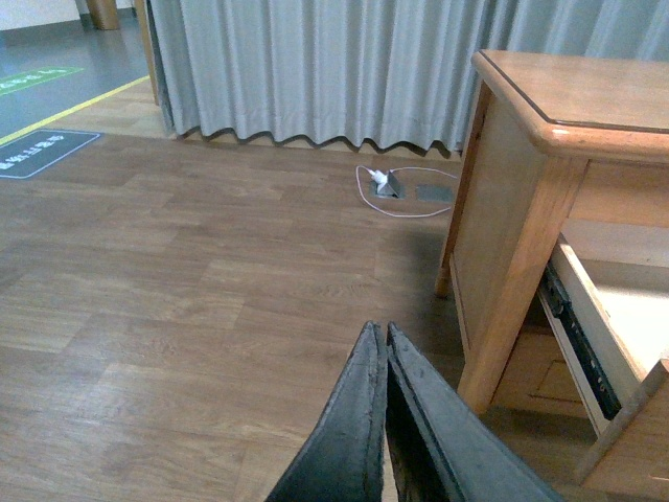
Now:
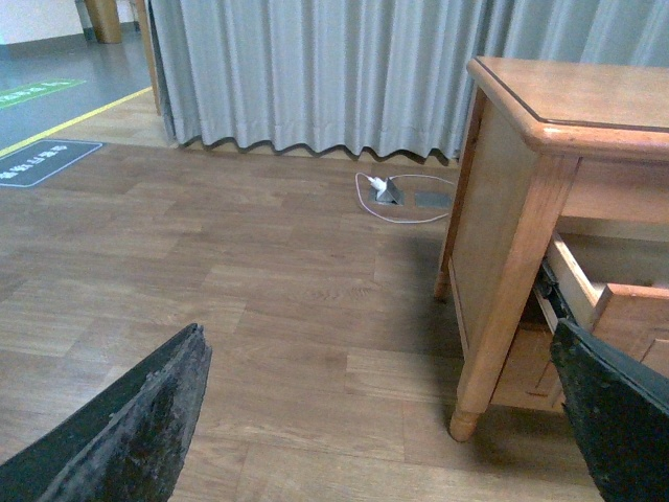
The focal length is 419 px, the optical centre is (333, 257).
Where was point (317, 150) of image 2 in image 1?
[317, 141]
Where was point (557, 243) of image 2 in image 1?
[563, 247]
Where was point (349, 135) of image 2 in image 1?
[350, 126]
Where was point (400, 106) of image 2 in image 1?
[402, 97]
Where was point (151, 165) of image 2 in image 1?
[149, 157]
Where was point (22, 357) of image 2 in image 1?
[18, 353]
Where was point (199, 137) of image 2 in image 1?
[197, 128]
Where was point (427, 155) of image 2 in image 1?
[428, 147]
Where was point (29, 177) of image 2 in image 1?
[26, 168]
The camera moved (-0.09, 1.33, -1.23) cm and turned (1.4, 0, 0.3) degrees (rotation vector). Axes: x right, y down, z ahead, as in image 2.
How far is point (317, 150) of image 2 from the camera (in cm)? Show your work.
Match in image 1: (317, 141)
Lens distortion: small
With the camera's turn undone = (317, 141) rotated by (-1.4, 0, -0.3) degrees = (317, 152)
Shift in y = 152 - 150 = 2 px, too small to triangulate
Estimated depth ~ 169.6 cm
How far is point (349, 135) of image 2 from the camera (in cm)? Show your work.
Match in image 1: (350, 126)
Lens distortion: small
With the camera's turn undone = (350, 126) rotated by (-1.4, 0, -0.3) degrees = (349, 137)
Shift in y = 137 - 135 = 2 px, too small to triangulate
Estimated depth ~ 168.0 cm
